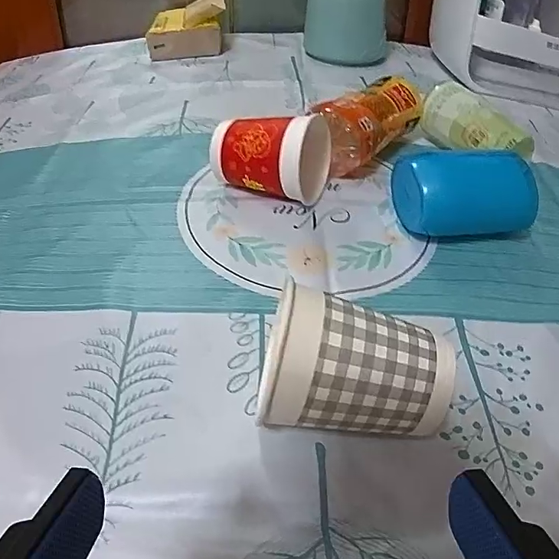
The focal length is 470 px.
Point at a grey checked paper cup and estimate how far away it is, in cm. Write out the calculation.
Location: (357, 373)
Edges: (339, 432), (377, 311)
Size in the image = √((377 − 339)² + (432 − 311)²) = 127 px
True size ≈ 5.7 cm
Depth = focal length × true size ÷ size in the image = 470 × 5.7 ÷ 127 = 21.1 cm
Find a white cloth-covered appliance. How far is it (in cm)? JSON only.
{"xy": [534, 5], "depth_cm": 41.6}
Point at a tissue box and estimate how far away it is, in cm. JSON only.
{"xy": [185, 32], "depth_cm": 52.5}
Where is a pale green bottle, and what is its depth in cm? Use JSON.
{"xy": [476, 122], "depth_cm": 35.9}
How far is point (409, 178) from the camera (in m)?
0.308
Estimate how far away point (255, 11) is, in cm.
64.1
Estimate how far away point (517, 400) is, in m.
0.252
